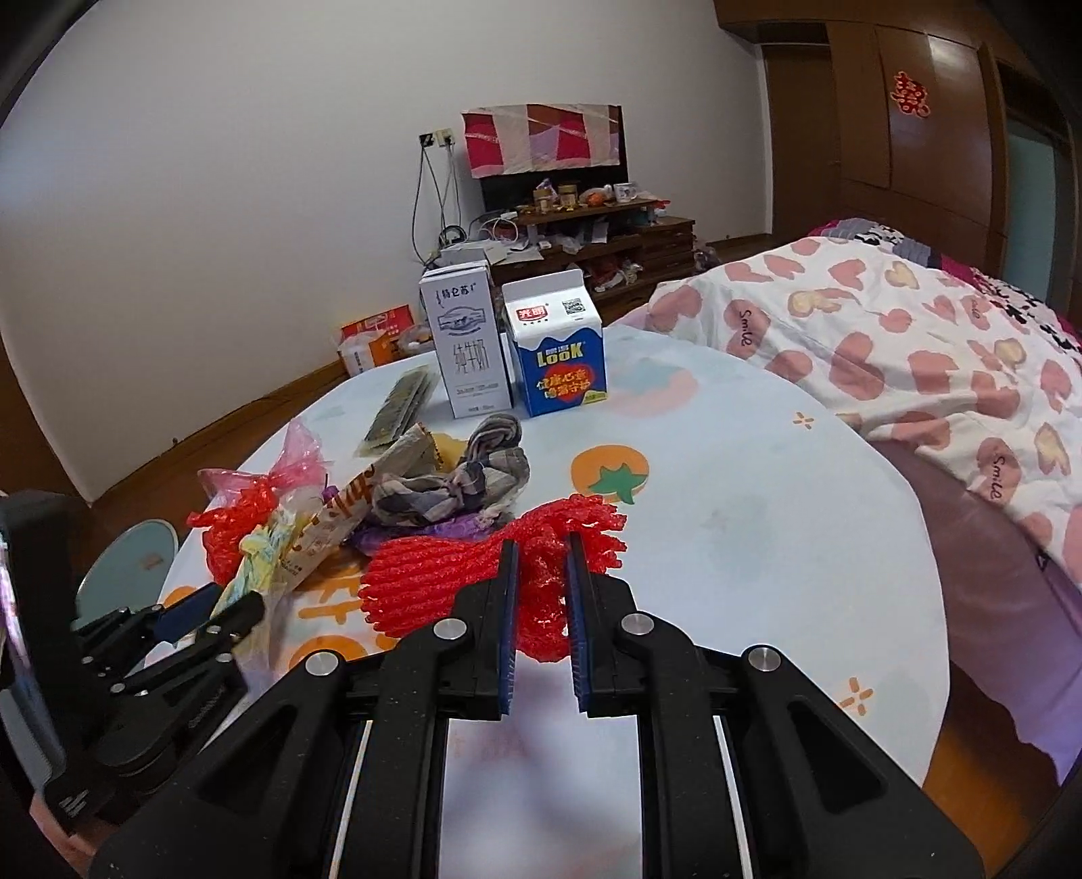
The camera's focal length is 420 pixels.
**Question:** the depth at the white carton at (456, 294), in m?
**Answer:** 0.307 m

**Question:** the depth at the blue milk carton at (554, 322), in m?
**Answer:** 0.320 m

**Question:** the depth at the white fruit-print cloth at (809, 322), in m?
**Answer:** 0.614 m

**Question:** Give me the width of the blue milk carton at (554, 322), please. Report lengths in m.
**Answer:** 0.075 m

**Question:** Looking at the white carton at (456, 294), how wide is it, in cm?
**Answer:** 5.3 cm

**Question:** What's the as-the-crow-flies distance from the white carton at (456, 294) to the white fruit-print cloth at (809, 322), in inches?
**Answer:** 25.4 in

